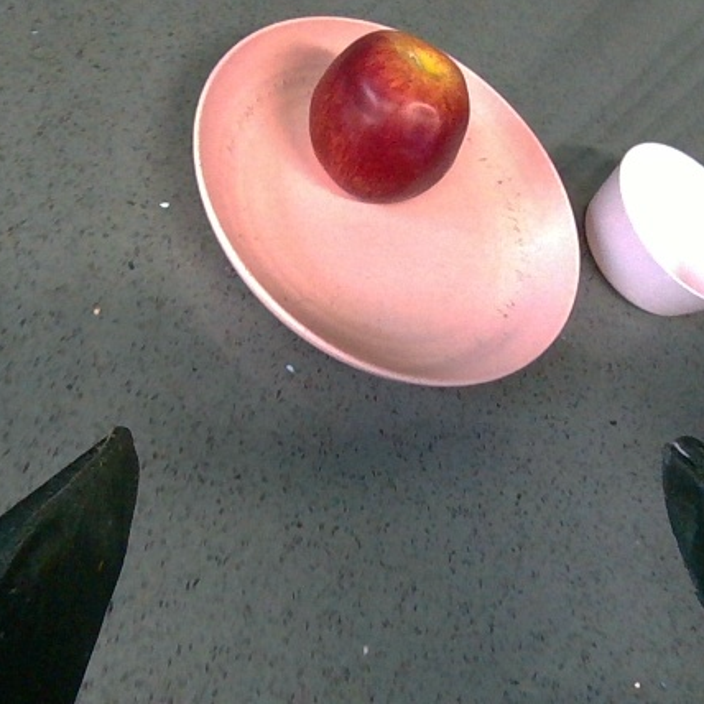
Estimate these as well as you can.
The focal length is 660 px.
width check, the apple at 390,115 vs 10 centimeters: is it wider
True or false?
false
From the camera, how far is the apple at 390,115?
It's roughly 305 millimeters from the lens.
